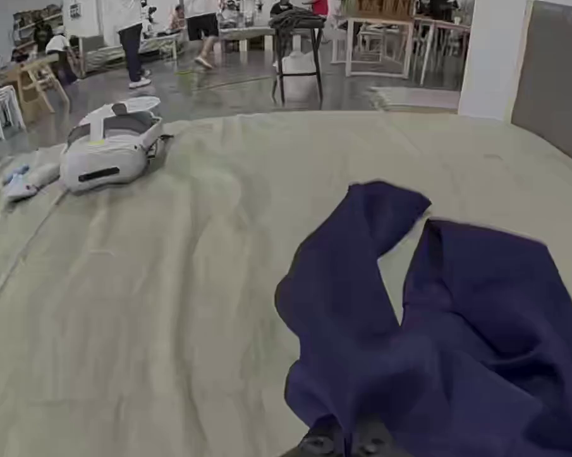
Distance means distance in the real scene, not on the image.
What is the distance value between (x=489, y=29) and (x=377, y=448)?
1415 mm

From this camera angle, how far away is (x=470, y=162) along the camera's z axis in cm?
60.1

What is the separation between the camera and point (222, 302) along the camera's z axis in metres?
0.336

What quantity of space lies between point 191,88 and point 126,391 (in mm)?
4056

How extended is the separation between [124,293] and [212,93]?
3.507 m

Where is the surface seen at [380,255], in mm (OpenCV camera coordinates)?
(102, 28, 376)

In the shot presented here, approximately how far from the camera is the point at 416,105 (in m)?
2.737

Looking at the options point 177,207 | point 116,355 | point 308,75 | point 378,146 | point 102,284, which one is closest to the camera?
point 116,355

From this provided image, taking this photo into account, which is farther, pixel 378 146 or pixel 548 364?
pixel 378 146

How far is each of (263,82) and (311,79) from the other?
1.060 metres

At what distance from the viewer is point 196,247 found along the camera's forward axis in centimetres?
41.0

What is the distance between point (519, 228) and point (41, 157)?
102.9 cm

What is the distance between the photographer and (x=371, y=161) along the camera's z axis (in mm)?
595

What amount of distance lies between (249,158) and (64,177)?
327mm

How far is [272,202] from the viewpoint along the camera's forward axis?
1.596ft

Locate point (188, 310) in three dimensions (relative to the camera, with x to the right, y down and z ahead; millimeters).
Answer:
(-94, 75, 329)

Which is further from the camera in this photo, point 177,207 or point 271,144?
point 271,144

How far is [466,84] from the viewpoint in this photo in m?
1.266

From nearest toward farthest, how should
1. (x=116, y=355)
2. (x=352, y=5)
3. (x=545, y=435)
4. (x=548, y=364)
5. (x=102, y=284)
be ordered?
(x=545, y=435) → (x=548, y=364) → (x=116, y=355) → (x=102, y=284) → (x=352, y=5)

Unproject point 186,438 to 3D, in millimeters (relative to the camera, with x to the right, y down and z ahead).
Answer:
(-78, 147, 224)

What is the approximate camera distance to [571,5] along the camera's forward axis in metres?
0.614

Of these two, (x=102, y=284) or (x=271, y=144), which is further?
(x=271, y=144)

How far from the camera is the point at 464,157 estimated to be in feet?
2.029
